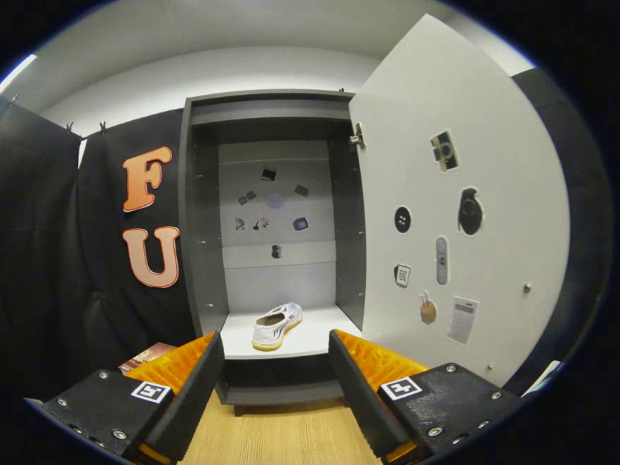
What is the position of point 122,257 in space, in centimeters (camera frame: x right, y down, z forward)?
(-79.1, 11.8, 73.6)

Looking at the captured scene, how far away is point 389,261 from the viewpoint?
1.188 ft

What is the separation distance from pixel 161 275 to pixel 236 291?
0.385 meters

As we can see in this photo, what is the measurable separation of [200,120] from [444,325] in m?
0.572

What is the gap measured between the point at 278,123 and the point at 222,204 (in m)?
0.336

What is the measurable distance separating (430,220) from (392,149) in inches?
5.74

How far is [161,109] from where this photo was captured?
801mm

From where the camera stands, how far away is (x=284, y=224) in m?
0.692

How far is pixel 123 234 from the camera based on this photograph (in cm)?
73.6

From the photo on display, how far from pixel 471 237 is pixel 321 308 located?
568 mm

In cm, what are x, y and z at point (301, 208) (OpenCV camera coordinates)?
(-2.5, -8.3, 70.2)

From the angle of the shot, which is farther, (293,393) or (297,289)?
(297,289)

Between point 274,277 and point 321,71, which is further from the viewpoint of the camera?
point 321,71

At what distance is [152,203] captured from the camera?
76.1cm

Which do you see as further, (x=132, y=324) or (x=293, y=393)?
(x=132, y=324)

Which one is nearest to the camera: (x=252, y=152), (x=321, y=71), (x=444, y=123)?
(x=444, y=123)

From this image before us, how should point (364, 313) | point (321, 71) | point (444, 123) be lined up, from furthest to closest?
1. point (321, 71)
2. point (364, 313)
3. point (444, 123)

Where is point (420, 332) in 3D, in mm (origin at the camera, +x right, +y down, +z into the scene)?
(160, 155, 266)

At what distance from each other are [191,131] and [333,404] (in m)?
0.902

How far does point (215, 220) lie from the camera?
58.7cm

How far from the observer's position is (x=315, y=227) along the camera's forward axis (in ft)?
2.319

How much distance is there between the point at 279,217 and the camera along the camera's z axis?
2.264 feet

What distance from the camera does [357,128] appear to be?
16.57 inches
